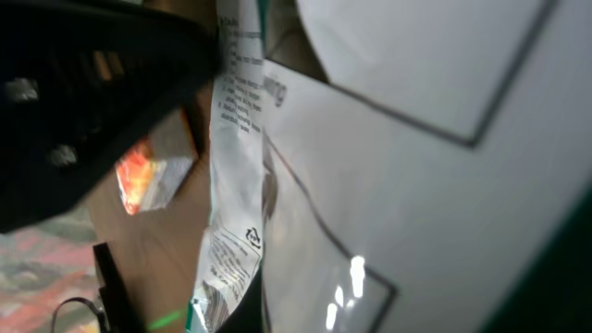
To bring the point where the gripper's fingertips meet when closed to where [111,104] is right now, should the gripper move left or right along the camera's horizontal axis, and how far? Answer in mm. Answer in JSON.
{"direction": "left", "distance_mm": 60}

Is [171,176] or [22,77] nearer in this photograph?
[22,77]

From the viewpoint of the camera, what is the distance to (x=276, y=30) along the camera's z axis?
0.10 m

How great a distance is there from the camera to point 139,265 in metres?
0.33

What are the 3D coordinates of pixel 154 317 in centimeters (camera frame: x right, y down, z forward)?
(-14.1, 15.5, 30.2)

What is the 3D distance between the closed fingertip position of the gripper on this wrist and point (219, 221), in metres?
0.07

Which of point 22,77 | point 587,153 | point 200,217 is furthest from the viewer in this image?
point 200,217

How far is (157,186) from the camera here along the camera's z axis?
0.16 m

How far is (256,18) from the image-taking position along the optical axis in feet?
0.34

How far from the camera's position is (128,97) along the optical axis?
0.333ft

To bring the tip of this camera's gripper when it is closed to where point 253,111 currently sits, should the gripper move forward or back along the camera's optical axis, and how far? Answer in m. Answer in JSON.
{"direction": "forward", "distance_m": 0.020}

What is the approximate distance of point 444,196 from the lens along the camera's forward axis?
0.221 feet

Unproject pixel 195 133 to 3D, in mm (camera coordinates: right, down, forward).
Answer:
(-51, -17, 157)

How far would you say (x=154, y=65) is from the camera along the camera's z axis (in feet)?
0.35

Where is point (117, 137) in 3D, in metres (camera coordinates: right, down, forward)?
(-0.060, -0.009, 0.101)

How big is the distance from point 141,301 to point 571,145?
405 millimetres

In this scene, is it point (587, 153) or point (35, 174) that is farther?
point (35, 174)

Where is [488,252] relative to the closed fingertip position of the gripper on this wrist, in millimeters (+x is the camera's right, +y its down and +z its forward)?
(41, -17, -32)

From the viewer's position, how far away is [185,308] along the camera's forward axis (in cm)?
22.0

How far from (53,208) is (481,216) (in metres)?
0.12

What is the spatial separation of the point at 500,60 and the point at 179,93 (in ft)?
0.33

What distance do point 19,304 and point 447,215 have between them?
115.4 centimetres

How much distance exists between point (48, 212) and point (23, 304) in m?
1.06

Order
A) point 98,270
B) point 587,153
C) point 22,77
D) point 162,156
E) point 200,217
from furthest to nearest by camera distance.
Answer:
1. point 98,270
2. point 200,217
3. point 162,156
4. point 22,77
5. point 587,153

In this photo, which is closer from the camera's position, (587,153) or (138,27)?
(587,153)

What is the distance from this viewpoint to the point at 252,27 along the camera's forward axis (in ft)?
0.35

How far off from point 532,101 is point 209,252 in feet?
0.49
